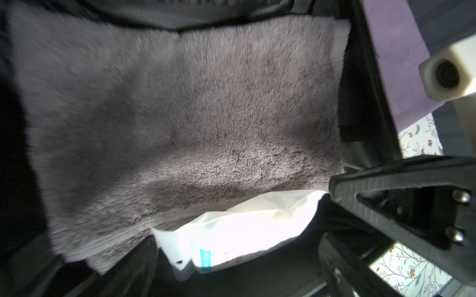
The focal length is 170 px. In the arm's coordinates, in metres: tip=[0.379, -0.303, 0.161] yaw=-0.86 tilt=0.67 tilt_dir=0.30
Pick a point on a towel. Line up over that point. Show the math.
Towel: pixel (180, 115)
Where the gripper would land: (210, 210)
Error right in the image ~ -0.035 m
Error up in the image ~ 0.092 m
Image right, in the arm's axes = (cos(yaw), sin(yaw)) = (cos(-0.86), sin(-0.86)) = (0.652, -0.758)
Image up, in the arm's axes = (-sin(yaw), cos(yaw)) = (0.758, 0.652)
Move = error right * image right + error up * image up = -0.035 * (0.652, -0.758) + 0.092 * (0.758, 0.652) = (0.047, 0.087) m
Target = tip + move = (0.379, -0.303) + (0.047, 0.087) = (0.426, -0.216) m
Distance to move = sqrt(0.047**2 + 0.087**2) = 0.099 m
Lined up before moving (within 0.02 m)? 0.099 >= 0.02, so no
